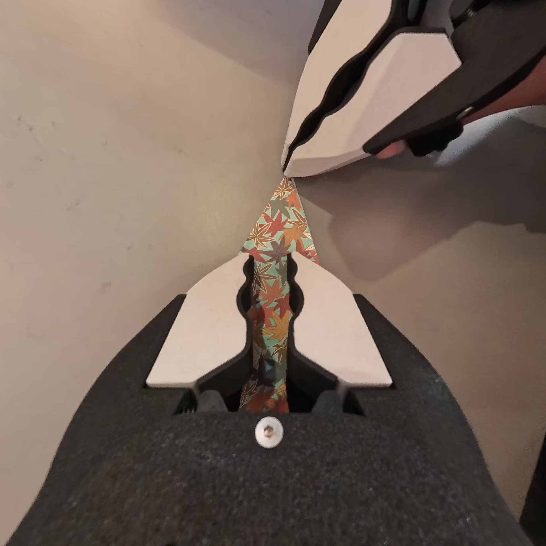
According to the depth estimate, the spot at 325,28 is 11 cm from the camera.
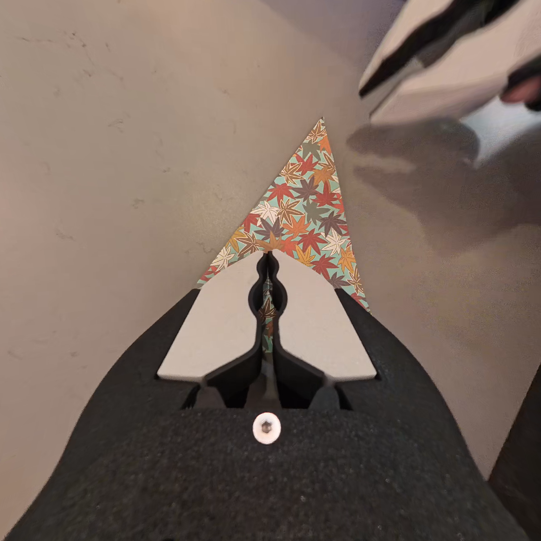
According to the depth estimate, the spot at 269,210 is 15 cm from the camera.
